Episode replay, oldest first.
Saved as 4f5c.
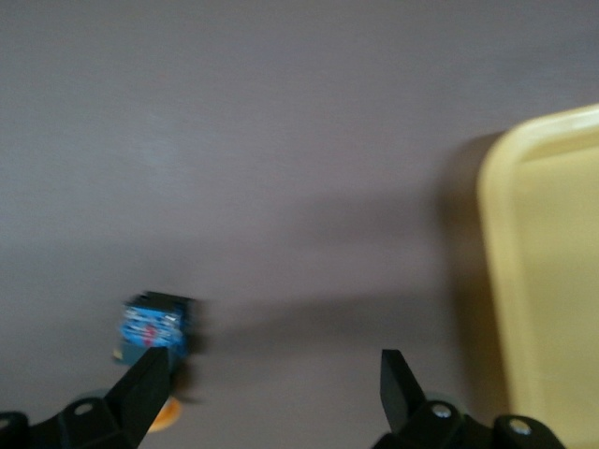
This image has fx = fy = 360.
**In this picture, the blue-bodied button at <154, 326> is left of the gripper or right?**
To bring the tool in line with the blue-bodied button at <154, 326>, nudge it left.

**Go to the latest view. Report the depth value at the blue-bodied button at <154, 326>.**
Along the camera's viewing axis, the blue-bodied button at <154, 326> is 0.223 m out.

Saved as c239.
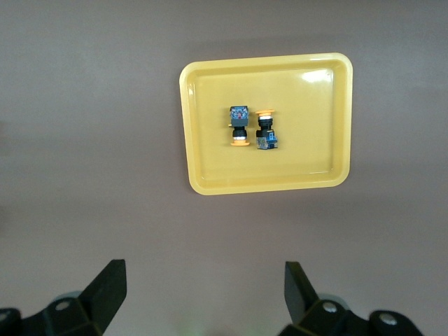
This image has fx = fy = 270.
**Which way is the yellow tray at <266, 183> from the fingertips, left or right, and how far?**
The off-center distance of the yellow tray at <266, 183> from the gripper centerline is 0.100 m to the right.

